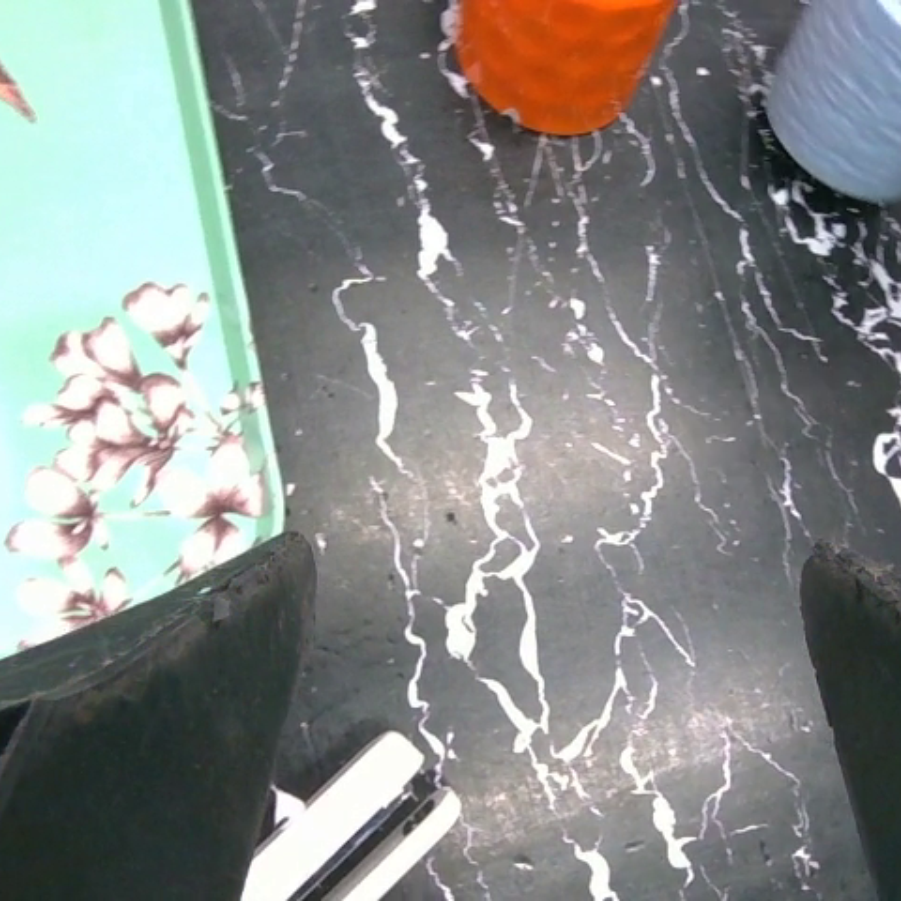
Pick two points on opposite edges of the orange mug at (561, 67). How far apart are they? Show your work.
Actual size ~ 8.1 cm
Opposite edges: (462, 67), (644, 67)
Size in the image = 644 - 462 = 182 px
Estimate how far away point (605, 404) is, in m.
0.35
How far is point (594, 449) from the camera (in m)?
0.35
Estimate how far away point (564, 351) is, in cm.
35.3
